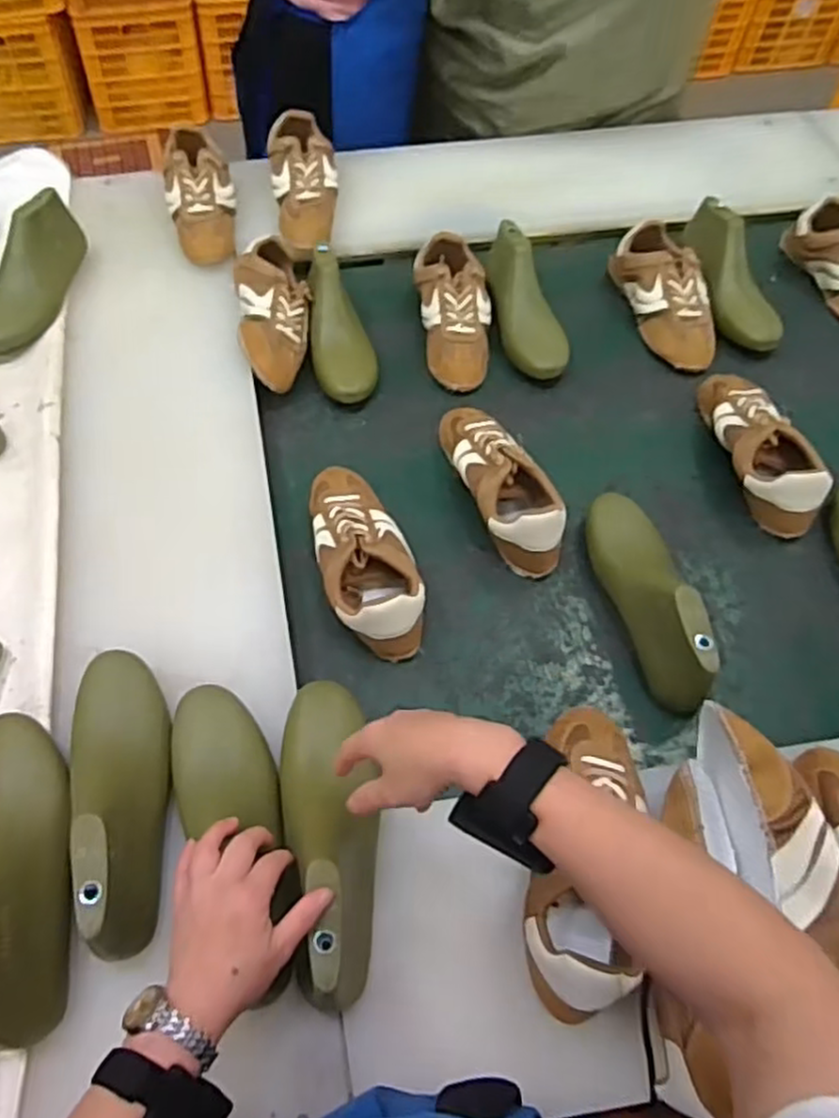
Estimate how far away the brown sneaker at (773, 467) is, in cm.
87.2
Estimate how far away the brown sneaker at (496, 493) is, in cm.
84.2
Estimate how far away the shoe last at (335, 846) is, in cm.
59.2
